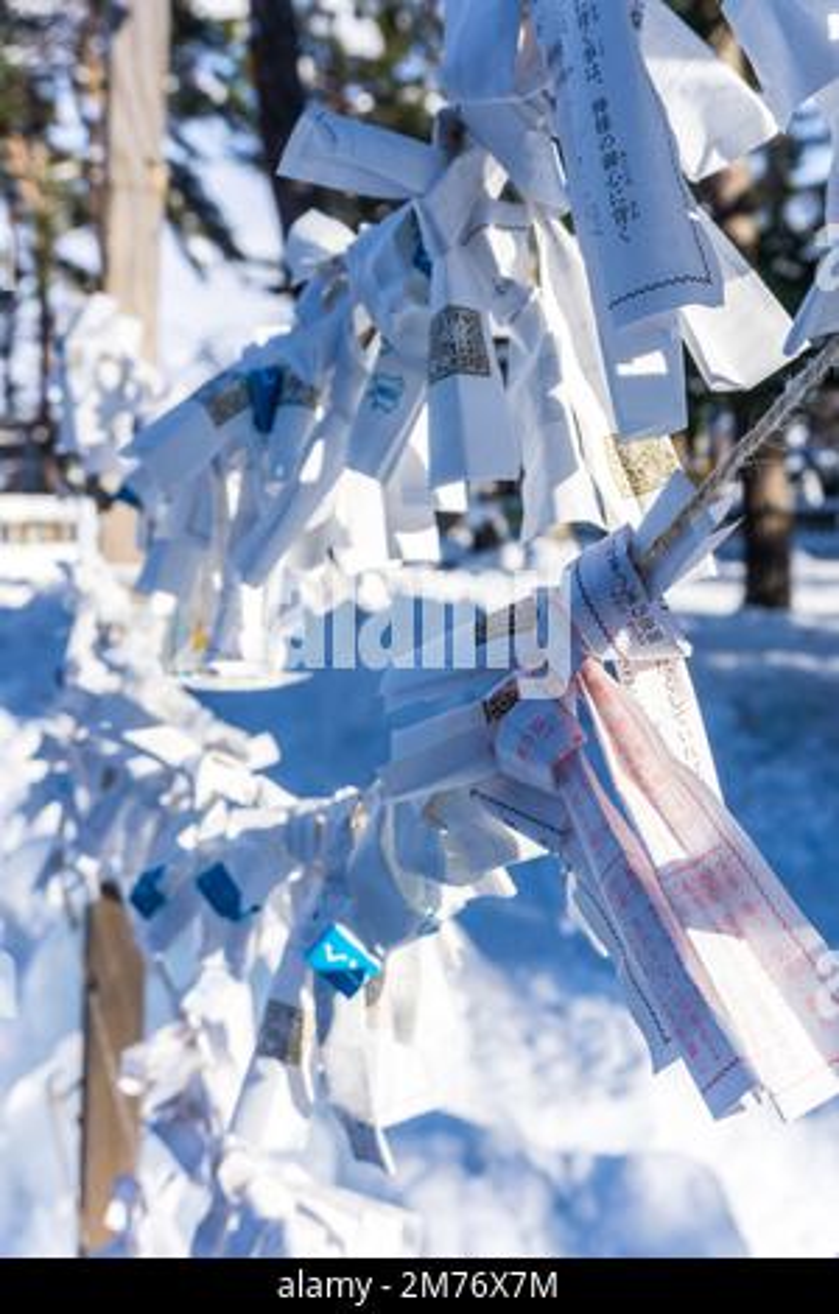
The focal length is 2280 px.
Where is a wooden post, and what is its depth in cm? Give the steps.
Pixel: (104, 1060)
Edges: (93, 1253), (116, 890)
Apparent size = √((116 − 93)² + (1253 − 890)²) = 364 px
Actual size ≈ 45.0 cm
Depth = focal length × actual size / apparent size = 2280 × 45.0 / 364 = 281.9 cm
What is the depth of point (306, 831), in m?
1.95
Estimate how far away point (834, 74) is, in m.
1.49
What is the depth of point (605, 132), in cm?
153.7
